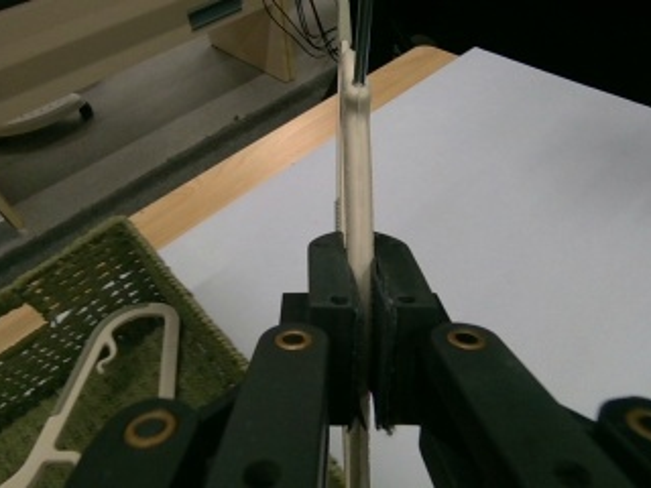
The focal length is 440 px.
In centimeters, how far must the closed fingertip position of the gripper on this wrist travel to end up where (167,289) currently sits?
26.1

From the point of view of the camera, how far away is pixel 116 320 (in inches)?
14.41

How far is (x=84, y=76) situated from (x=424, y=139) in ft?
3.819

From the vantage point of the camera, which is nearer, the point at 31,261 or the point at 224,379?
the point at 224,379

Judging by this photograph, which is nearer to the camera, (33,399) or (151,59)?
(33,399)

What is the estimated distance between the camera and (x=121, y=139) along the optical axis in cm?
163.1

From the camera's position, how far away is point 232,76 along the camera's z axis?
1871 millimetres

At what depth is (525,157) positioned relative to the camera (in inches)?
21.23

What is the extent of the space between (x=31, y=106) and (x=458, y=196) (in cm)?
127.3

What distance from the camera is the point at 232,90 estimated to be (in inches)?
70.85

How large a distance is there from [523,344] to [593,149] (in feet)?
0.978

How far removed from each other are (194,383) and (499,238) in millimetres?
327

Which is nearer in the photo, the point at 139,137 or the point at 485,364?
the point at 485,364

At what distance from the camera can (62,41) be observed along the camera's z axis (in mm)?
1192

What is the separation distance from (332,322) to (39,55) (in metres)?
1.447

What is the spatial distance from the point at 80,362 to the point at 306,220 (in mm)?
260

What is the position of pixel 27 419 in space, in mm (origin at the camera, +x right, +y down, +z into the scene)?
(-245, 145, 351)

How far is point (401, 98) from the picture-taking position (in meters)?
0.636

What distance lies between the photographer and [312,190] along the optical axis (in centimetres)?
52.2

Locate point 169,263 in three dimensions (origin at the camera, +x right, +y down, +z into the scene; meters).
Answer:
(-0.165, 0.021, 0.461)

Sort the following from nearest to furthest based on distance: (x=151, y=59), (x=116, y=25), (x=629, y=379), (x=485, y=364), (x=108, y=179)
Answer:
1. (x=485, y=364)
2. (x=629, y=379)
3. (x=116, y=25)
4. (x=108, y=179)
5. (x=151, y=59)

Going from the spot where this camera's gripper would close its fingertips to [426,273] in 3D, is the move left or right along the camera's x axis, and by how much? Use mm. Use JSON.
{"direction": "right", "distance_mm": 93}

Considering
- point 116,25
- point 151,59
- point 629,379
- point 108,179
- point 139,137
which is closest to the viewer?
point 629,379

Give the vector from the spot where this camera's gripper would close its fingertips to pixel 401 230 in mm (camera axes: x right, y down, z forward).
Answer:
(75, -21, 360)

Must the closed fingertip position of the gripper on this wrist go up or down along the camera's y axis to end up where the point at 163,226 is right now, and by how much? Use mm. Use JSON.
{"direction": "up", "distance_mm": 28}

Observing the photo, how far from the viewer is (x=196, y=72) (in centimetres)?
191.9

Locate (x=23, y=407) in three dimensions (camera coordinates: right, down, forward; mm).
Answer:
(-253, 137, 357)
